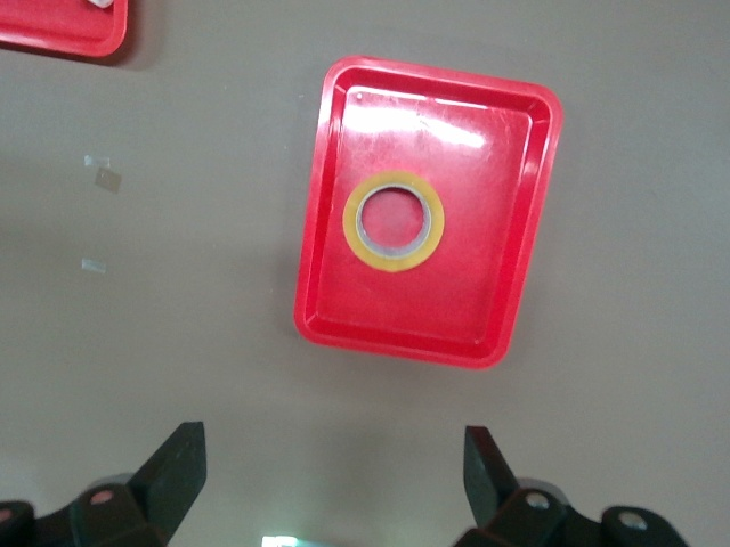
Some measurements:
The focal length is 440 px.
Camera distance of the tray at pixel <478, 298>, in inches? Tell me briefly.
The tray at pixel <478, 298> lies at roughly 21.8 inches from the camera.
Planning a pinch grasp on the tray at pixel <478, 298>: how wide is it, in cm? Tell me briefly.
To fit around the tray at pixel <478, 298>, the fingers should spread 26.7 centimetres.
